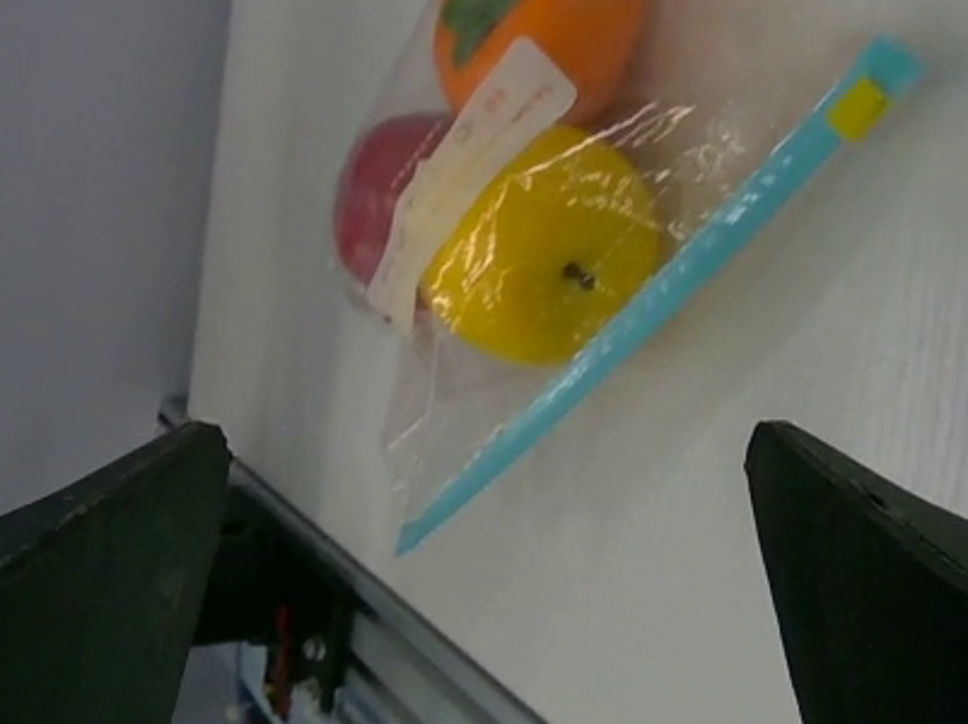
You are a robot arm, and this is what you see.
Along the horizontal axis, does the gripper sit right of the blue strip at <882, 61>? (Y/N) N.
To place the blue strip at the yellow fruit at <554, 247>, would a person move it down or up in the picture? down
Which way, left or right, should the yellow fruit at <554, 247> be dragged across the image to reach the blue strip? right
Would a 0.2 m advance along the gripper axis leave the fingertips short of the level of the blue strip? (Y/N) N.
